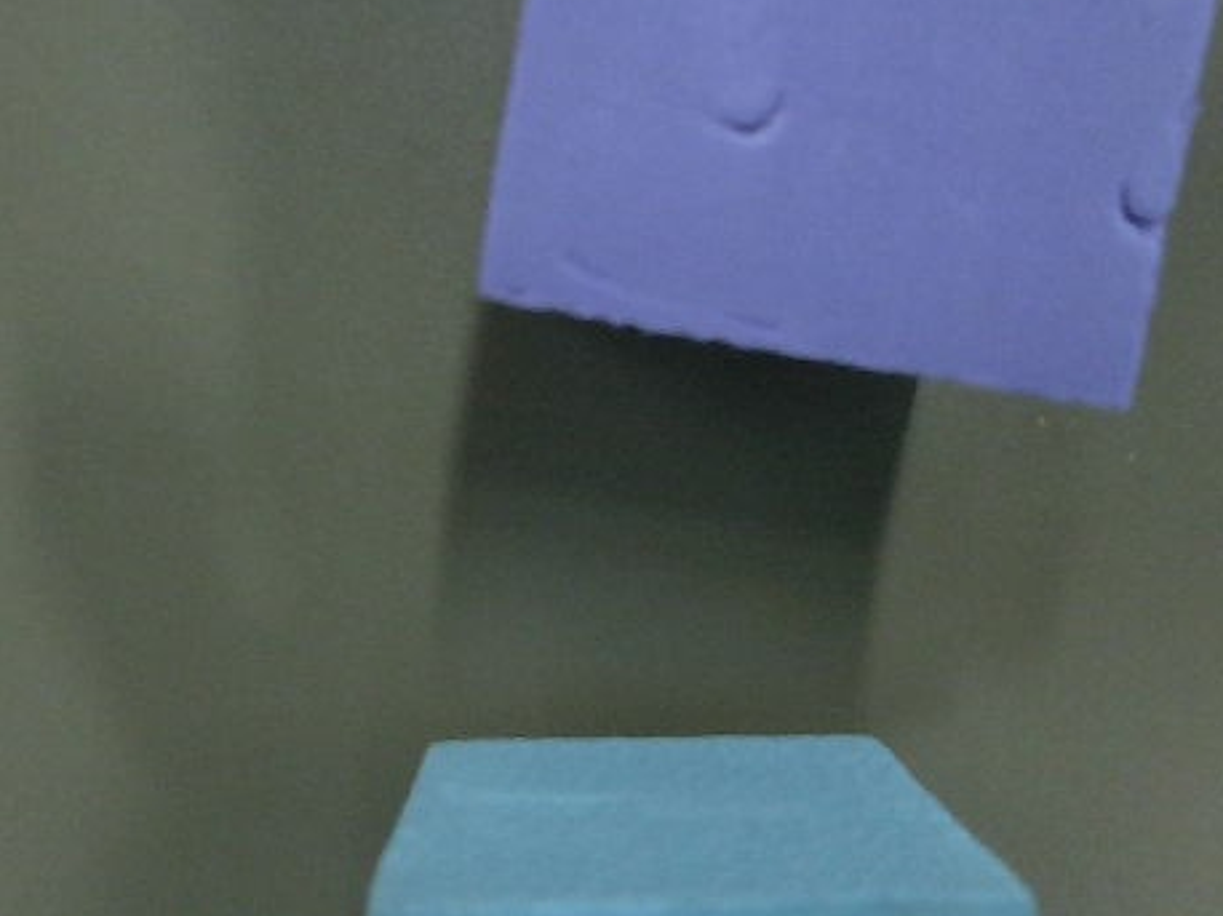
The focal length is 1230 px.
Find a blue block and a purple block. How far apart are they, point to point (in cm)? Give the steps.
Blue block: at (700, 879), depth ≈ 10.7 cm
Purple block: at (877, 65), depth ≈ 10.9 cm
Difference in the image plane ≈ 7.3 cm
Depth difference = 10.9 − 10.7 = 0.2 cm
Total distance = √(difference in the image plane² + depth difference²) = √(7.3² + 0.2²) = 7.3 cm
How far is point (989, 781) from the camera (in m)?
0.178
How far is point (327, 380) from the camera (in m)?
0.171
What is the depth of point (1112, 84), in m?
0.109
